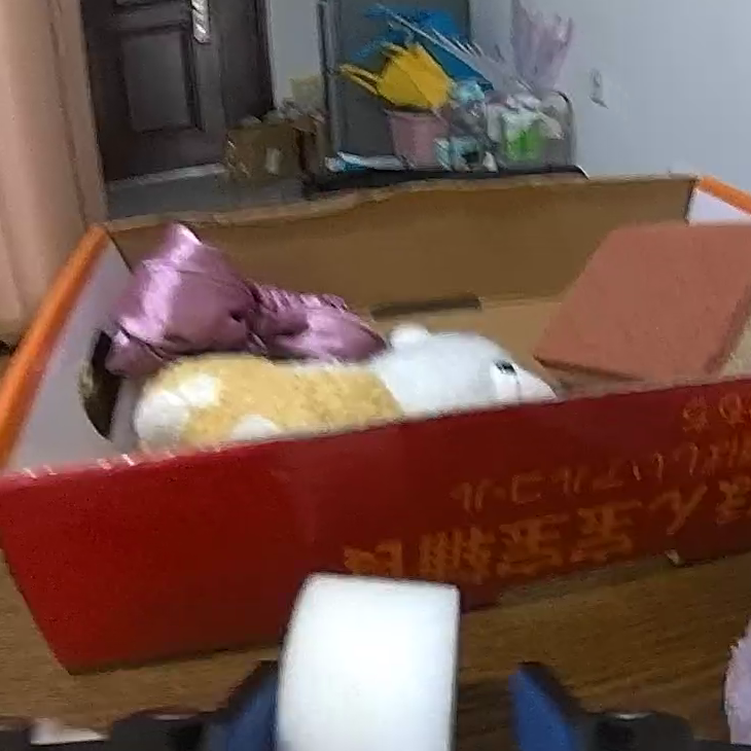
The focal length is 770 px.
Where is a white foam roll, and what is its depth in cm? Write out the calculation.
Position in the image: (366, 668)
Endpoints: (278, 713), (453, 725)
Apparent span = sqrt((453 - 278)^2 + (725 - 713)^2) = 175 px
True span ≈ 3.0 cm
Distance = focal length * true span / apparent span = 770 * 3.0 / 175 = 13.2 cm
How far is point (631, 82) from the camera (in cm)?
146.1
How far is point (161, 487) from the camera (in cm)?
16.9
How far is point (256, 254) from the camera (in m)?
0.362
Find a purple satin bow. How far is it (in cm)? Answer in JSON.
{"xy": [189, 301], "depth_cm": 27.3}
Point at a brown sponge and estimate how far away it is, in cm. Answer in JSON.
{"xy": [675, 301], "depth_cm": 24.4}
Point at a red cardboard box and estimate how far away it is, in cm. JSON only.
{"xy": [132, 557], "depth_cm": 18.1}
